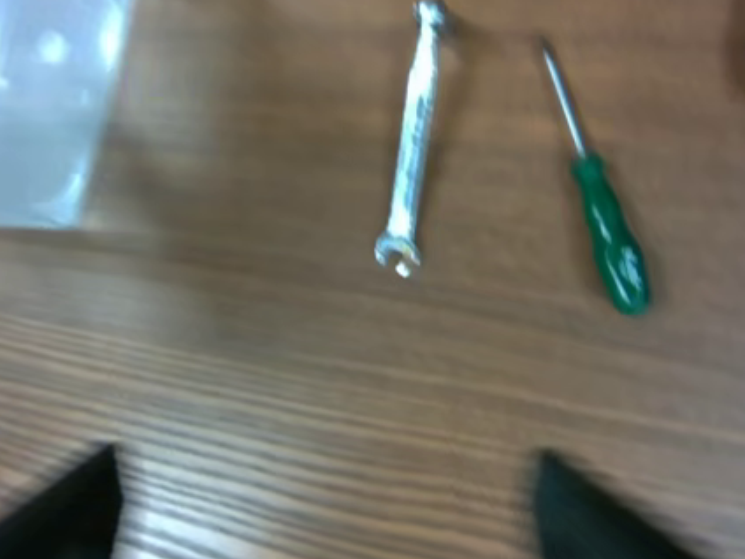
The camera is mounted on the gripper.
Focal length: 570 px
(1) How far must you still advance to be level with the green screwdriver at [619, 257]?
A. 15.3 cm
B. 8.6 cm
Solution: A
(2) my fingertips and the wrench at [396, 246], less than 46 cm apart?
A. Yes
B. No
Solution: A
(3) For alignment with the green screwdriver, is a left correction of the hand required?
A. Yes
B. No
Solution: B
